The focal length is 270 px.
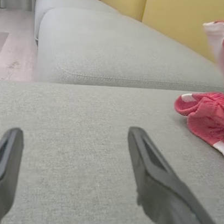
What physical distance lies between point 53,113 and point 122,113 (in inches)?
3.83

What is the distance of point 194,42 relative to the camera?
1147mm

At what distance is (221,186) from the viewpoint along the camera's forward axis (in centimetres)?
28.0

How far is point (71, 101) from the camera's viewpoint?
1.267 feet

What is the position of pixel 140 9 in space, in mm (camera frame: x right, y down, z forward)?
(176, -660, 1762)

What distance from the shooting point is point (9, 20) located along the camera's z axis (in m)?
2.770

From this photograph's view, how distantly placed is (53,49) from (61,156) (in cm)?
61.0

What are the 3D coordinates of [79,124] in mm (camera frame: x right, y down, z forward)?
(-40, 15, 328)

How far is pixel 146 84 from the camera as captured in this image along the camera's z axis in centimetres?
69.4

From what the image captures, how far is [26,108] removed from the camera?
0.344 metres

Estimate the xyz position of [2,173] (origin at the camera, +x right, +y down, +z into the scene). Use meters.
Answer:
(-0.033, 0.019, 0.077)

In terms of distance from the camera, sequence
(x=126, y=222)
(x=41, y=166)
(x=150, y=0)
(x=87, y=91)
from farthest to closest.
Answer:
(x=150, y=0) → (x=87, y=91) → (x=41, y=166) → (x=126, y=222)

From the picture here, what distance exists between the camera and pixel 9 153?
86mm

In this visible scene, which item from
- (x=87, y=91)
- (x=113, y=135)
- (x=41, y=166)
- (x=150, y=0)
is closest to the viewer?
(x=41, y=166)

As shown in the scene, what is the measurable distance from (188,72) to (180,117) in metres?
0.398

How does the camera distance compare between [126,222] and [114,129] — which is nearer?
[126,222]

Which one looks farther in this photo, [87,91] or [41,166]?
[87,91]

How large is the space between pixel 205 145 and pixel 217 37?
0.131 m

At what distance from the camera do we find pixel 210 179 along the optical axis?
285 mm

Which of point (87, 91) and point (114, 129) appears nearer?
point (114, 129)

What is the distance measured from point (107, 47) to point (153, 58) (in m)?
0.137

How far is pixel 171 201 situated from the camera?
74mm

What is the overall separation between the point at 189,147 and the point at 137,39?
2.265 ft
